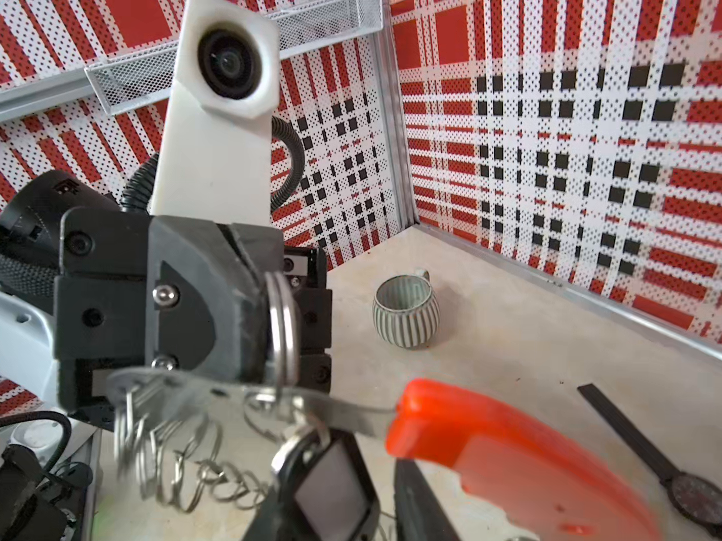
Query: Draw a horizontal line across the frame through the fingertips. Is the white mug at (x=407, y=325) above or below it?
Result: above
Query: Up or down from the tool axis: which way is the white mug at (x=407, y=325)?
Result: down
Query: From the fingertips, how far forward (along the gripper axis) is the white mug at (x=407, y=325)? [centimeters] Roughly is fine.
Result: roughly 35 centimeters
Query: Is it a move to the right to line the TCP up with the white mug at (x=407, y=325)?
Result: yes
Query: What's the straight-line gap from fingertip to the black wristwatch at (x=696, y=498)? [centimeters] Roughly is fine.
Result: roughly 39 centimeters
